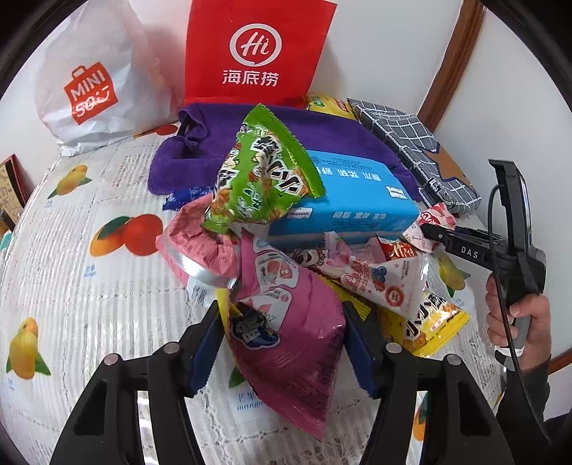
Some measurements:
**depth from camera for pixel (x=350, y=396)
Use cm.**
12.8 centimetres

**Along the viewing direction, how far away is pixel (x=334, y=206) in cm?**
16.4 centimetres

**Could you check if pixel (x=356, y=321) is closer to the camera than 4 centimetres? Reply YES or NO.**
NO

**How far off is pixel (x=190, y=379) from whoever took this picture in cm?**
6.0 centimetres

